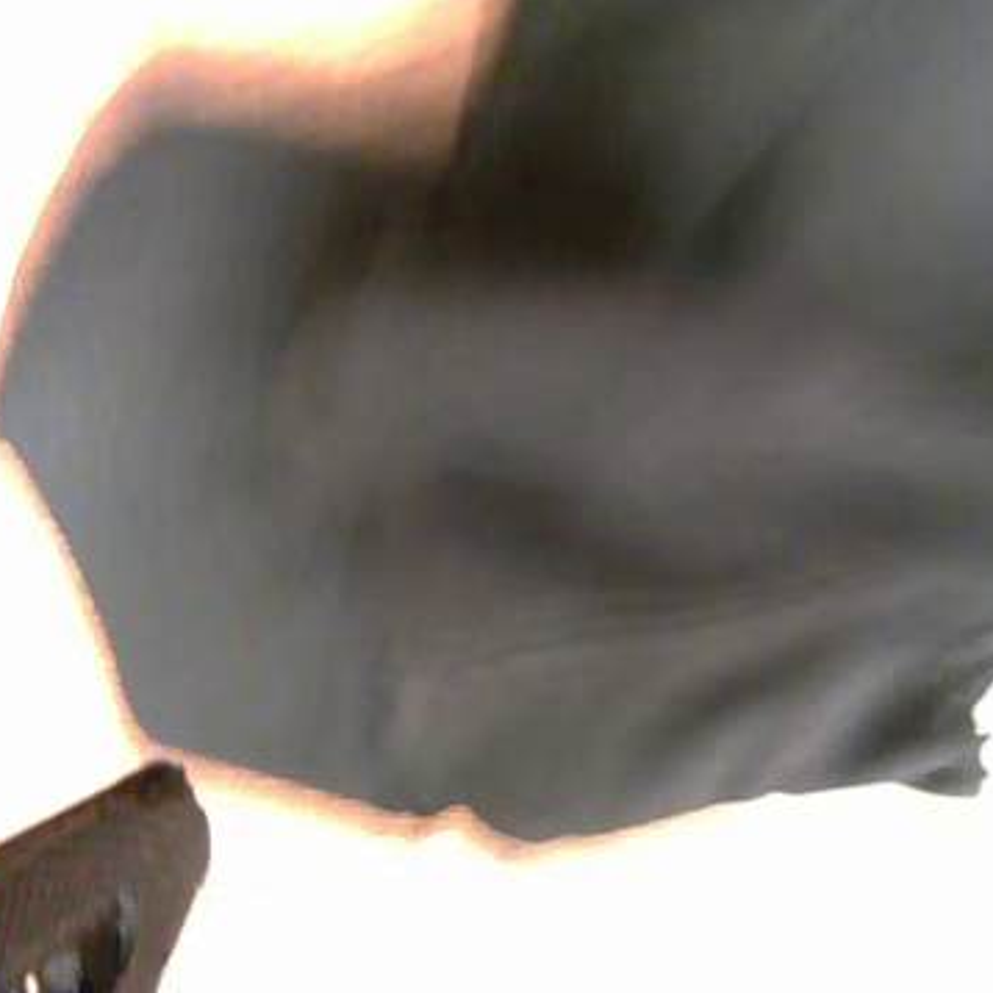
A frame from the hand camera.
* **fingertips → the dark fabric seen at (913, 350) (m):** 0.114
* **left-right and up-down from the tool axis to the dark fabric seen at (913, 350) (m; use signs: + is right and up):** [0.055, 0.021]
